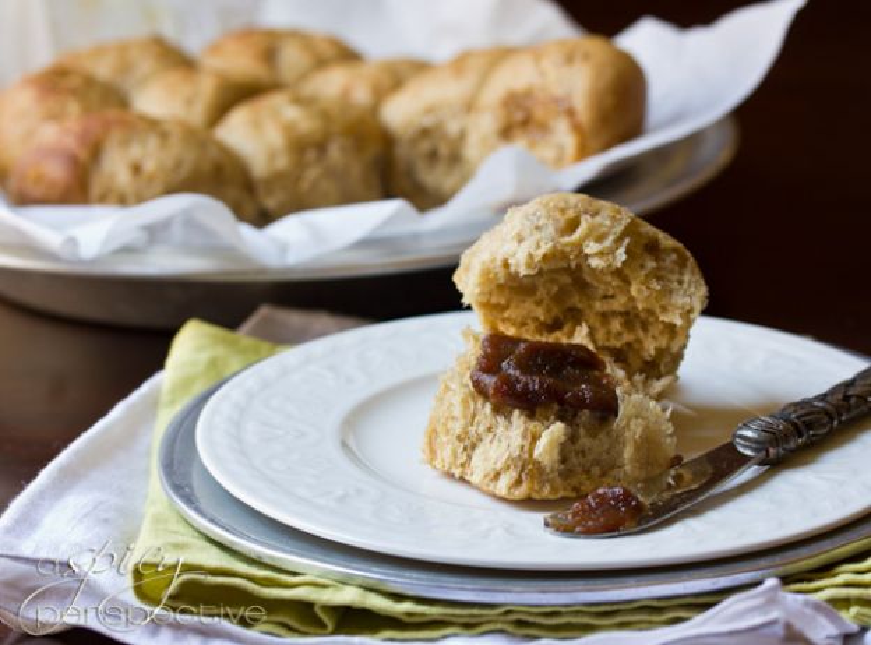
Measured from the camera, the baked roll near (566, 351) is 579 mm away.
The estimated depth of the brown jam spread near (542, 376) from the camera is 570 mm.
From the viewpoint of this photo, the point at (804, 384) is 617 mm away.
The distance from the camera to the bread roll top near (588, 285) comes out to 615 mm.
